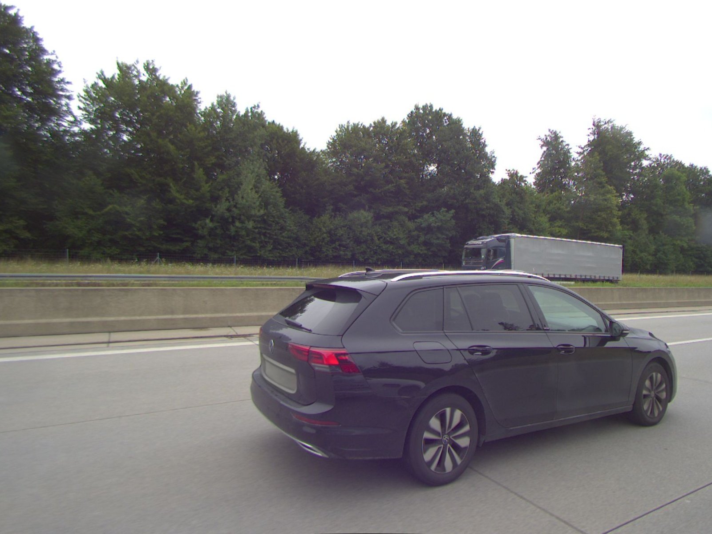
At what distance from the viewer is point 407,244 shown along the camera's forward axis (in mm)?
55228

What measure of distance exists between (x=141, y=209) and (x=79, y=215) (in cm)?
648

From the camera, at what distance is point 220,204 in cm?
4215

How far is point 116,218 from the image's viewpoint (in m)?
43.3

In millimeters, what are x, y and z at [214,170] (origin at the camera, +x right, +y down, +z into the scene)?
(-16585, -10949, 52410)

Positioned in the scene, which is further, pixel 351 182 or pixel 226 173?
pixel 351 182

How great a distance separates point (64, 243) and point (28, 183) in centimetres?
564

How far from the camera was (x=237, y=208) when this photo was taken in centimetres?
4360

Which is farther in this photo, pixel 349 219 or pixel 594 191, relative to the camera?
pixel 594 191

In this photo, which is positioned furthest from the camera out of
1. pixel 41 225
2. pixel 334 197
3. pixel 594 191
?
pixel 594 191

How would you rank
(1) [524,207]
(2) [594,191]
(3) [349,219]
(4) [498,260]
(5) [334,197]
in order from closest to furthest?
(4) [498,260]
(3) [349,219]
(5) [334,197]
(1) [524,207]
(2) [594,191]

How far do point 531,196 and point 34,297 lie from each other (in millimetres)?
75849

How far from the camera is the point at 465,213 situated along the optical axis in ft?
188

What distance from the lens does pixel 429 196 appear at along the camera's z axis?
58.1 meters

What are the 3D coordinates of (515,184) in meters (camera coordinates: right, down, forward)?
(25.73, -12.69, 69.51)

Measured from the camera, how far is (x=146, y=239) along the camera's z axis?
41.4 m

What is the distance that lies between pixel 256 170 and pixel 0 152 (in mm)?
20078

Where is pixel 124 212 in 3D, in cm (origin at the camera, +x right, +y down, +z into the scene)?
(-2031, -460, 3945)

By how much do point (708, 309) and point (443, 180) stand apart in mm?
42587

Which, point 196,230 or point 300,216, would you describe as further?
point 300,216

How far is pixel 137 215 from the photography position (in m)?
39.6

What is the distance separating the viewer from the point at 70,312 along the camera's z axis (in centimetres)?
921

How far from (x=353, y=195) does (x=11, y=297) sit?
159 ft
